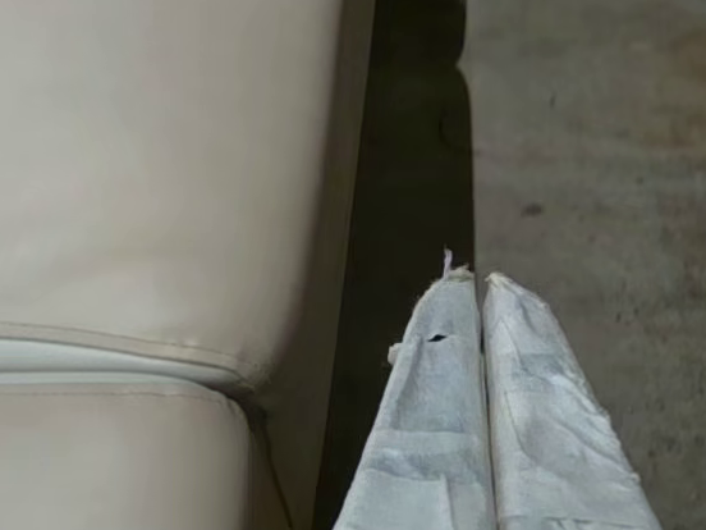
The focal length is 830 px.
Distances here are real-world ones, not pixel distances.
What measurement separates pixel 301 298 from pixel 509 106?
29.87 inches

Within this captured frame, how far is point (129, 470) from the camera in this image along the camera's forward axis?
1.070ft

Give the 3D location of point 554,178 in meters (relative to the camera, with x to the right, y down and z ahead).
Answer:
(0.244, -0.102, 1.008)

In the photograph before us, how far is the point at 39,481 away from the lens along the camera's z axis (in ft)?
1.057

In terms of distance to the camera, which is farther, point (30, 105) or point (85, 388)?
point (30, 105)

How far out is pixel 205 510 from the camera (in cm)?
32.1

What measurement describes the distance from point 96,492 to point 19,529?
30 millimetres

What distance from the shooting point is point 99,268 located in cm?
39.3

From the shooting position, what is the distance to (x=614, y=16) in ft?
3.942

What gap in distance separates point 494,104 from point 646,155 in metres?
0.204

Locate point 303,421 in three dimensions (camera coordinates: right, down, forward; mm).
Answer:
(-28, 90, 473)

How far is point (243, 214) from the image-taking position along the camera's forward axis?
415mm

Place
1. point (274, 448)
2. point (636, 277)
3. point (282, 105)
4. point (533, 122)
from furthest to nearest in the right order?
point (533, 122) > point (636, 277) > point (282, 105) > point (274, 448)

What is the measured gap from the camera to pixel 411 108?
1.097 meters

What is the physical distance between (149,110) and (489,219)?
22.93 inches

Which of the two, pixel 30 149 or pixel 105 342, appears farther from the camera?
pixel 30 149

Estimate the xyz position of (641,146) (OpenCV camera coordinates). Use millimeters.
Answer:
(359, -145, 1036)

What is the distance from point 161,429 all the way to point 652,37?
1.035m

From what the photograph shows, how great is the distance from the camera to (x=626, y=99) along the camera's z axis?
1.090 m

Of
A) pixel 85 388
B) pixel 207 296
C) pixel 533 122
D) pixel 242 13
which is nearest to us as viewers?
pixel 85 388

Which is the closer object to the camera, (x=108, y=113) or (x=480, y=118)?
(x=108, y=113)

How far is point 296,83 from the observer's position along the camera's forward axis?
476 mm

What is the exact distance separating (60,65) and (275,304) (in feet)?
0.649
